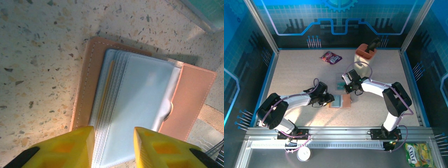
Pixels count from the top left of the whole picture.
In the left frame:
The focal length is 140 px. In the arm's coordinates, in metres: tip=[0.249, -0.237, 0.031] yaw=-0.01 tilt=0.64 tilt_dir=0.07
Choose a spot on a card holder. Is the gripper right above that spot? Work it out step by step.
Card holder: at (140, 101)
Going straight down, the gripper lands at: (108, 127)
Error right in the picture ≈ 0.030 m
Error up in the picture ≈ 0.012 m
Picture right, in the arm's axes = (cos(yaw), sin(yaw)) = (cos(-0.01), sin(-0.01)) = (1.000, -0.010)
Picture up, in the arm's axes = (-sin(yaw), cos(yaw)) = (0.010, 1.000)
Move = error right × picture right + error up × picture up = 0.030 × (1.000, -0.010) + 0.012 × (0.010, 1.000) = (0.030, 0.012) m
Target = tip + move = (0.249, -0.237) + (0.030, 0.012) = (0.279, -0.225) m
Distance to move = √(0.030² + 0.012²) = 0.032 m
Lined up (within 0.02 m)? 0.032 ≥ 0.02, so no
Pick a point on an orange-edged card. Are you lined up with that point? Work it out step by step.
Orange-edged card: at (106, 91)
Going straight down, the gripper lands at: (108, 127)
Error right in the picture ≈ 0.002 m
Error up in the picture ≈ 0.028 m
Picture right, in the arm's axes = (cos(yaw), sin(yaw)) = (cos(-0.01), sin(-0.01)) = (1.000, -0.010)
Picture up, in the arm's axes = (-sin(yaw), cos(yaw)) = (0.010, 1.000)
Move = error right × picture right + error up × picture up = 0.002 × (1.000, -0.010) + 0.028 × (0.010, 1.000) = (0.002, 0.028) m
Target = tip + move = (0.249, -0.237) + (0.002, 0.028) = (0.251, -0.209) m
Distance to move = √(0.002² + 0.028²) = 0.028 m
Lined up (within 0.02 m)? 0.028 ≥ 0.02, so no
